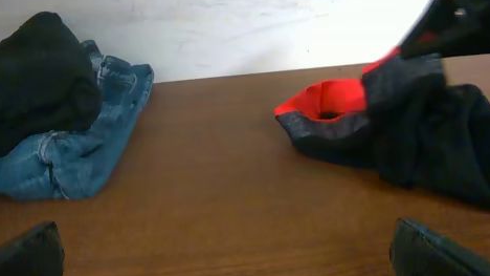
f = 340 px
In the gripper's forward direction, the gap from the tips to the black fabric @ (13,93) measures 260mm.
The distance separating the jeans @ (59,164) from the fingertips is 297mm.
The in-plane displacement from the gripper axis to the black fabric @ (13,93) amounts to 229mm to the left and 63mm down.
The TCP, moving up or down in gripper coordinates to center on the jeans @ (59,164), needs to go 119mm down.
